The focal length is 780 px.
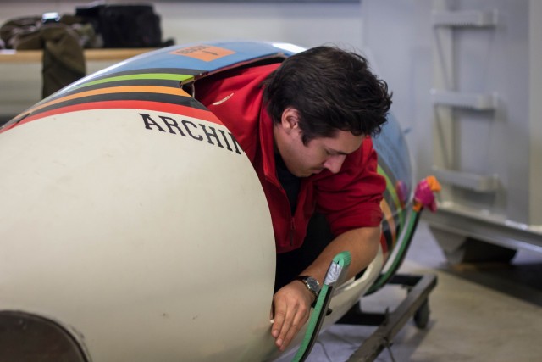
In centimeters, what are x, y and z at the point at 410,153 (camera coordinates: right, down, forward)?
(42, -8, 238)

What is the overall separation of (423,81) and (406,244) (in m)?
1.08

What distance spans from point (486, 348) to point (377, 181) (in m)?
0.92

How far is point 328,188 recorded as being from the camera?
1683 millimetres

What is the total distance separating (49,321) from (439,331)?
1.65 meters

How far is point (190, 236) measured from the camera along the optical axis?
4.11ft

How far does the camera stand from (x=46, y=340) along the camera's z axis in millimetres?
1167

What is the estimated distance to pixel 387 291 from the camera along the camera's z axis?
2.92m

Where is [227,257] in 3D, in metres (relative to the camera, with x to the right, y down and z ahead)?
(-0.07, 0.13, 1.30)

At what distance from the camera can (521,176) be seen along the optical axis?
2727 millimetres

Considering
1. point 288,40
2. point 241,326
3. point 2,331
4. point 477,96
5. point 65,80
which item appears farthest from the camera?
point 288,40

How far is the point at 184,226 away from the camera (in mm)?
1249

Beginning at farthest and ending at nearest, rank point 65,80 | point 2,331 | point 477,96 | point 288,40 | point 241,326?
point 288,40, point 65,80, point 477,96, point 241,326, point 2,331

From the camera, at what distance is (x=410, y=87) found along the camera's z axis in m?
3.65

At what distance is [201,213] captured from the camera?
4.18ft

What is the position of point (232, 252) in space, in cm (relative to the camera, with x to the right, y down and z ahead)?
(-6, 12, 131)

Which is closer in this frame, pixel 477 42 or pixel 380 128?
pixel 380 128

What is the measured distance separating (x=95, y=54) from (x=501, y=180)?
1.85m

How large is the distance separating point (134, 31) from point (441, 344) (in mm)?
2140

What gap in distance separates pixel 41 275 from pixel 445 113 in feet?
7.18

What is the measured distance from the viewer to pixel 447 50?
3000 millimetres

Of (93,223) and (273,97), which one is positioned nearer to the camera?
(93,223)
